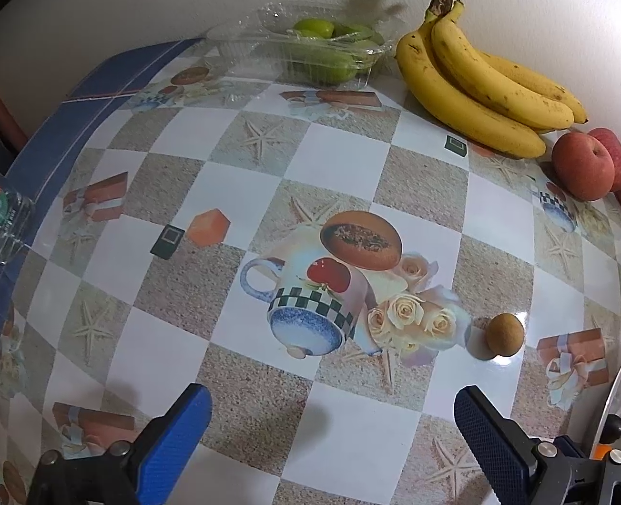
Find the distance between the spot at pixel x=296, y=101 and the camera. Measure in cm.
24.9 cm
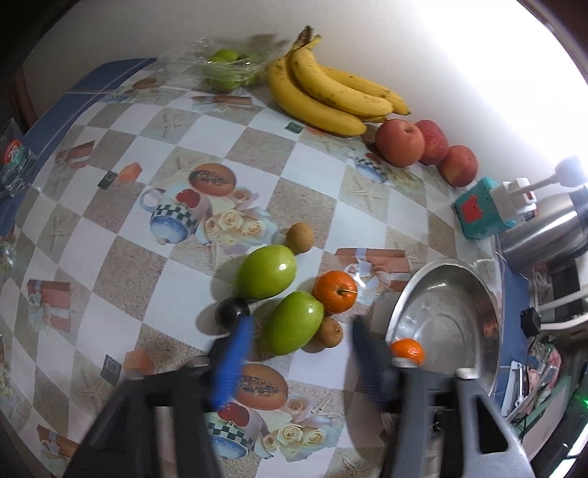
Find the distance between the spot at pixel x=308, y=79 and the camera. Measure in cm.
22.8 cm
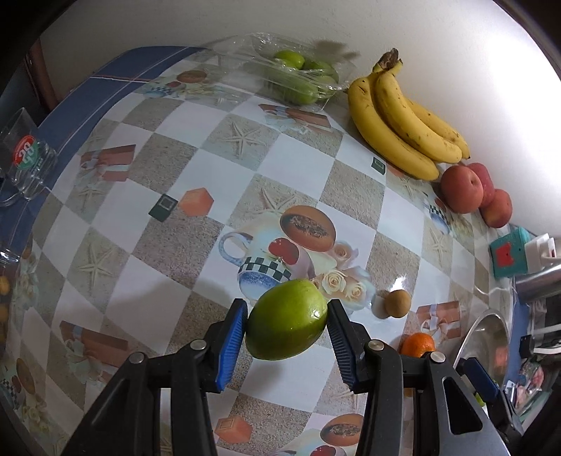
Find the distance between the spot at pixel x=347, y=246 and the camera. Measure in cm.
19.7 cm
